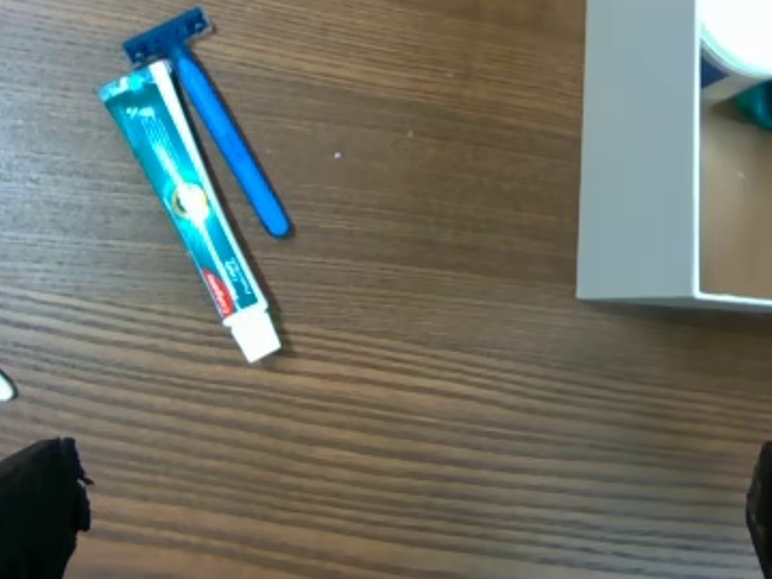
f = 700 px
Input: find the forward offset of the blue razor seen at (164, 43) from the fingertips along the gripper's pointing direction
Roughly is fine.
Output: 10 in
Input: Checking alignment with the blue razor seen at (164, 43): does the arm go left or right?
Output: left
